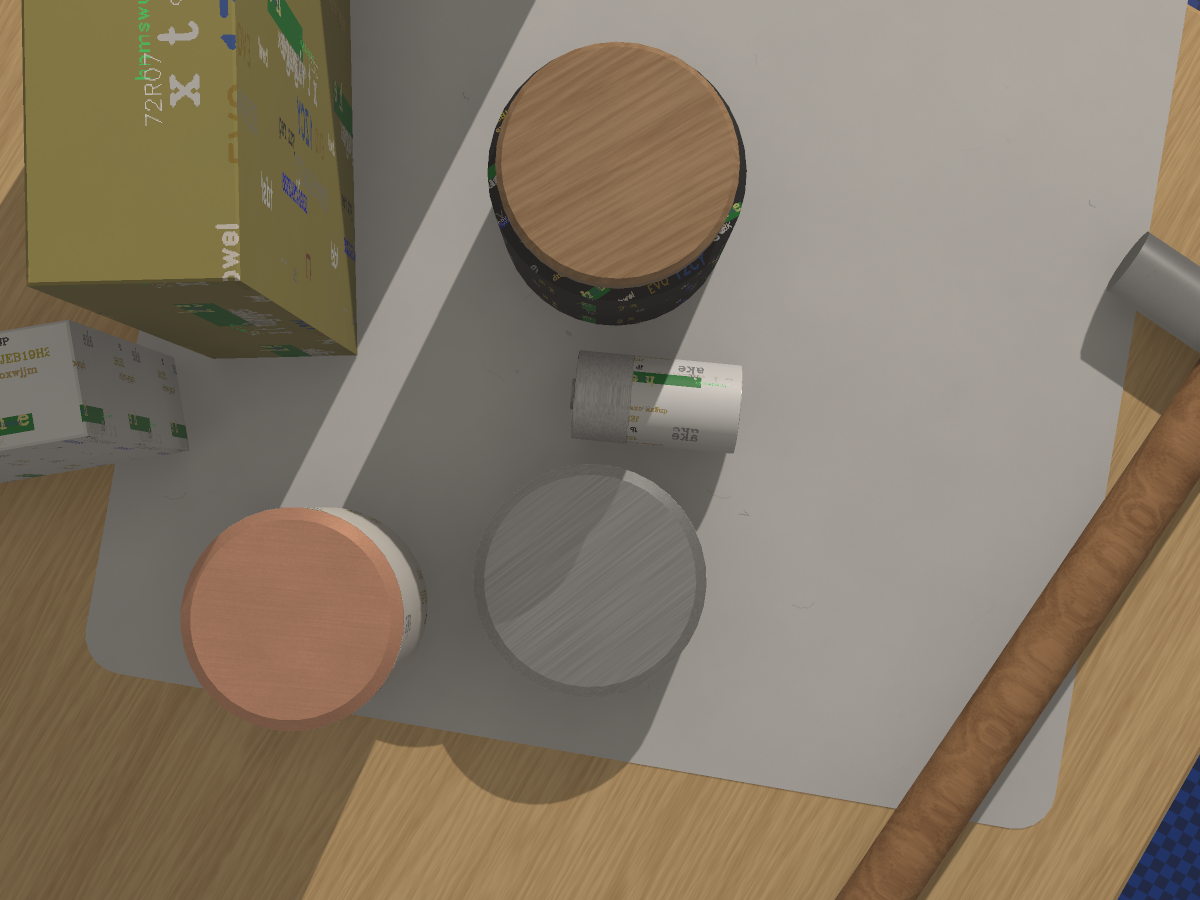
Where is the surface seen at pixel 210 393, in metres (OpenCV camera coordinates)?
(-0.148, -0.021, 0.840)

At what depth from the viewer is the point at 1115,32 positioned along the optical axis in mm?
844

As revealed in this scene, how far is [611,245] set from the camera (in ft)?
2.353

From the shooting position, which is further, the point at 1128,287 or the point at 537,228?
the point at 1128,287

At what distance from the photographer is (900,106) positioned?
843 mm

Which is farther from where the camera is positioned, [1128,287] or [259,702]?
[1128,287]

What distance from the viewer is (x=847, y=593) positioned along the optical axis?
2.751 ft

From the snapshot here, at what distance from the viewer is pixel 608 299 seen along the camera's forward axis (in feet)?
2.416

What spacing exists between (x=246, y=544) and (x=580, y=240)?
5.84 inches

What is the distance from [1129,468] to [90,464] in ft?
1.264

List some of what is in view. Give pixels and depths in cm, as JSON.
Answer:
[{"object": "can", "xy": [302, 615], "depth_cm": 72.8}]

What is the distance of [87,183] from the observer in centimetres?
56.6

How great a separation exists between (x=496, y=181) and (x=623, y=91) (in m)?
0.053

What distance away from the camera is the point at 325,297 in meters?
0.745

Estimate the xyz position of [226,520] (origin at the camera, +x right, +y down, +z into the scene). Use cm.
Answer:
(-14.1, 2.7, 83.9)

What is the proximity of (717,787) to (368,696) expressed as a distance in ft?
0.549

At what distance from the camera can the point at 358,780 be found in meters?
0.837

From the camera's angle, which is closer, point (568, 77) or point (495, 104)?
point (568, 77)
